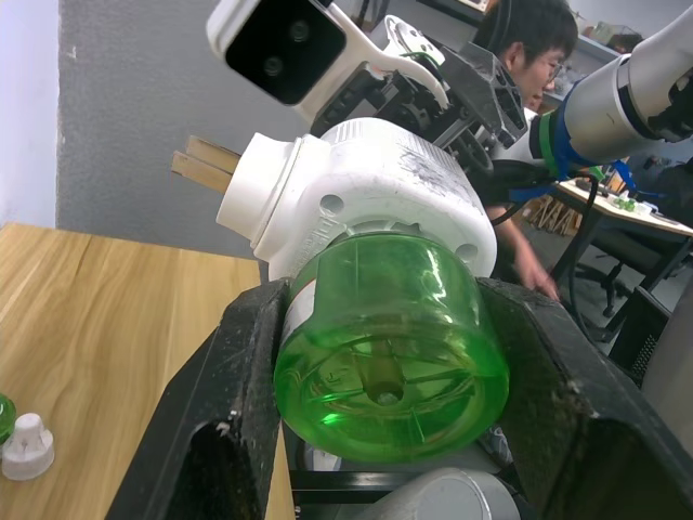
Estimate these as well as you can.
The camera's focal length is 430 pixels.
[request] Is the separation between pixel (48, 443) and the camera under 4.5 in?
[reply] no
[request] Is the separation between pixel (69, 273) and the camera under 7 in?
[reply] no
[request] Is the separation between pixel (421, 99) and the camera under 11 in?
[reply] yes
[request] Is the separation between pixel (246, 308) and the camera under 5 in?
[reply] yes
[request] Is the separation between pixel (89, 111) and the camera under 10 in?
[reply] no
